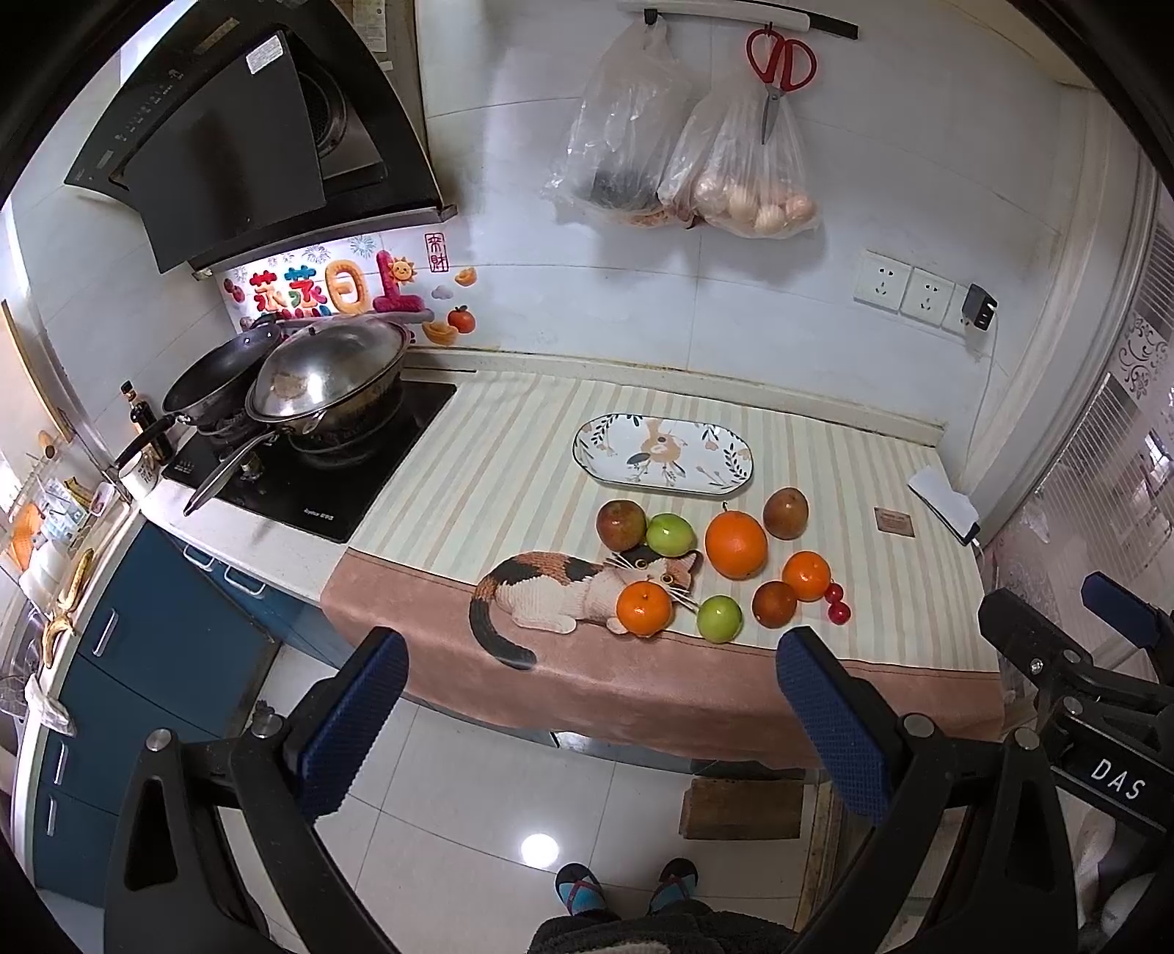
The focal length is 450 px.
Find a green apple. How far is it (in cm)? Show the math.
Pixel: (670, 534)
Opposite edges: (646, 531), (695, 540)
Span in pixels = sqrt((695 - 646)^2 + (540 - 531)^2) = 50 px
Actual span: about 6.4 cm
Distance from the camera = focal length * actual span / span in pixels = 450 * 6.4 / 50 = 57.6 cm
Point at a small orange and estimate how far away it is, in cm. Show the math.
Pixel: (642, 607)
Opposite edges: (625, 588), (664, 627)
Span in pixels = sqrt((664 - 625)^2 + (627 - 588)^2) = 55 px
Actual span: about 6.3 cm
Distance from the camera = focal length * actual span / span in pixels = 450 * 6.3 / 55 = 51.5 cm
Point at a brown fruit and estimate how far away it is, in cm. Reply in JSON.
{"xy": [784, 514], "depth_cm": 56.4}
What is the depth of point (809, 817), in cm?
85.0
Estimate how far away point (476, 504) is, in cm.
64.8
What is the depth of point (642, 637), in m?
0.497
